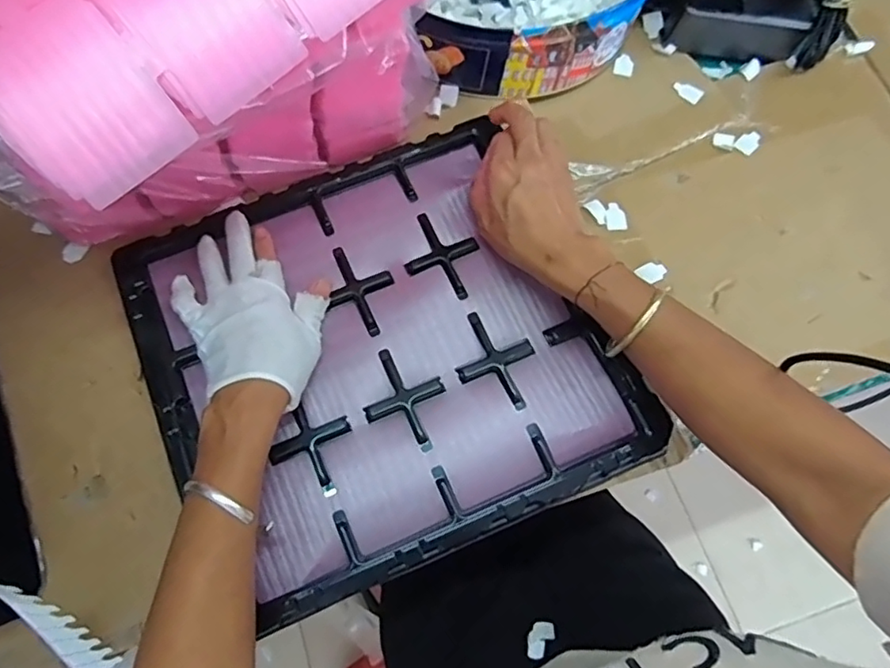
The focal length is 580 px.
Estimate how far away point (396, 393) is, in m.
0.47
